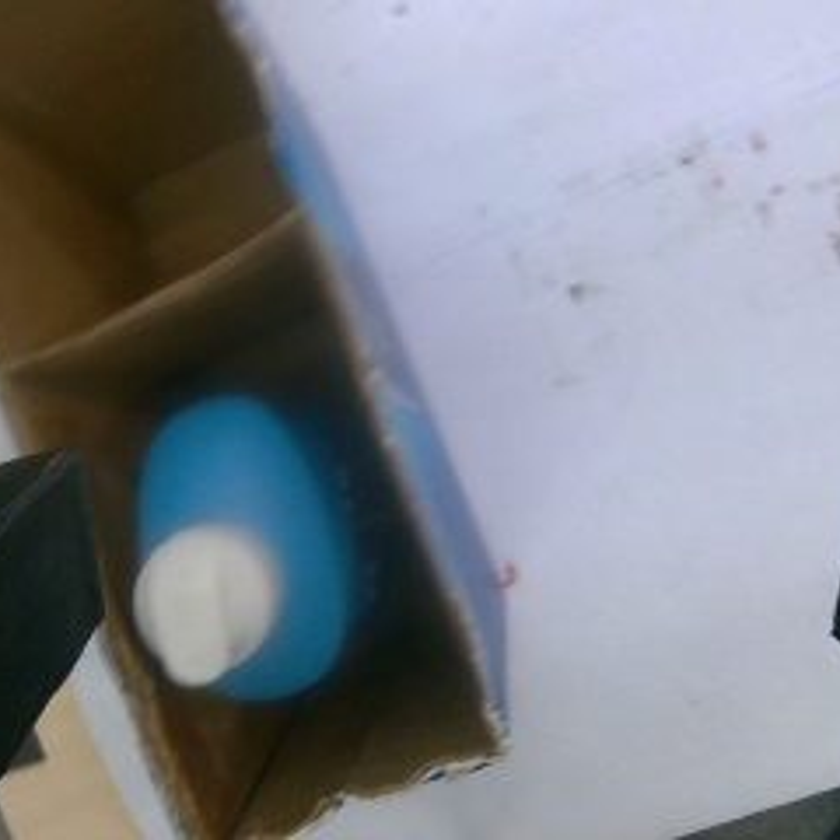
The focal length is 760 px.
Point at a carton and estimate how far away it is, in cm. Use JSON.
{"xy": [169, 316], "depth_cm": 21.5}
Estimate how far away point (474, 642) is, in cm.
19.7
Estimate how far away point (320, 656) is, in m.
0.20
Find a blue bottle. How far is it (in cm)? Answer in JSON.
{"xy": [246, 603], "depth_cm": 17.0}
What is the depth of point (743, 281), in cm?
34.3
